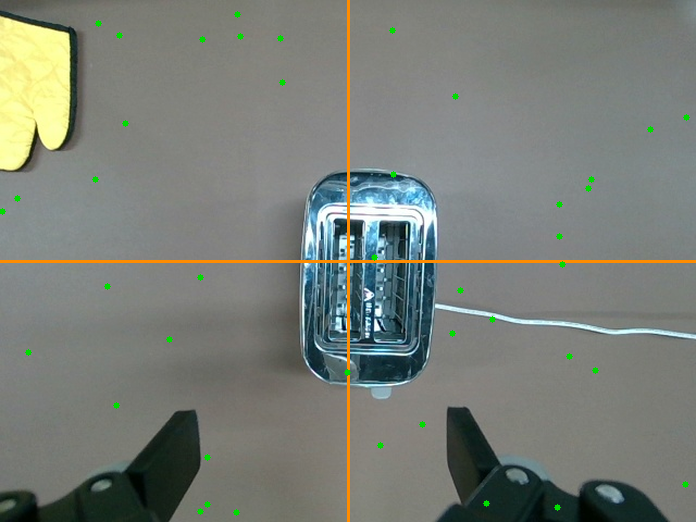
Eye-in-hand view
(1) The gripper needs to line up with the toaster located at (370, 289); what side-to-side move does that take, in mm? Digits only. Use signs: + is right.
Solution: 36
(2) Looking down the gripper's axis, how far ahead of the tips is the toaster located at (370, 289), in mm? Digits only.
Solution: 320
